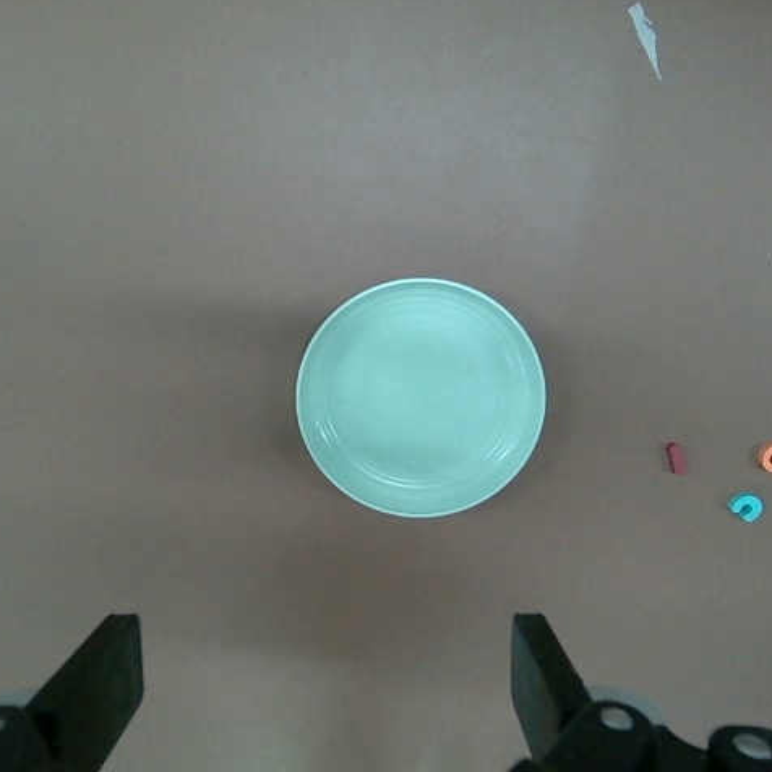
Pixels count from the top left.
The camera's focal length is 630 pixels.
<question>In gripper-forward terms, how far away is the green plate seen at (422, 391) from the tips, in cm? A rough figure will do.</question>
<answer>36 cm along the approach axis.</answer>
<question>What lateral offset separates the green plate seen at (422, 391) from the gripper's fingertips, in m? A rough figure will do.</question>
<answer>Roughly 0.05 m right.</answer>
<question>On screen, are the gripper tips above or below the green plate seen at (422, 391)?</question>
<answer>The gripper tips appear below the green plate seen at (422, 391) in the shot.</answer>
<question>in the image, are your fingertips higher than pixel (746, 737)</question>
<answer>Yes.</answer>
